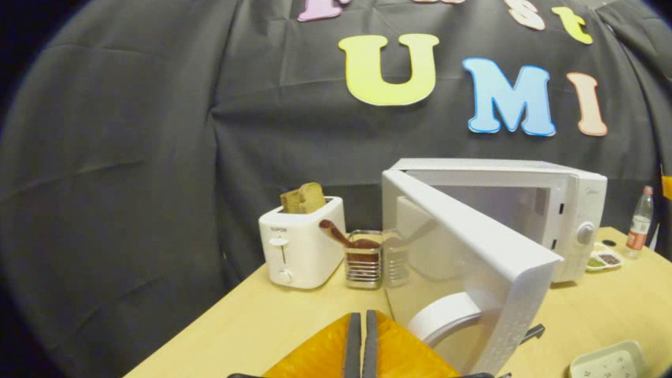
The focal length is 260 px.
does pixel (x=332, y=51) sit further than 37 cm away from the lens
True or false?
true
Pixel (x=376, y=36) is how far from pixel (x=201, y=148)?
77.3 cm
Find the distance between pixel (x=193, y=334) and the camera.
32.6 cm
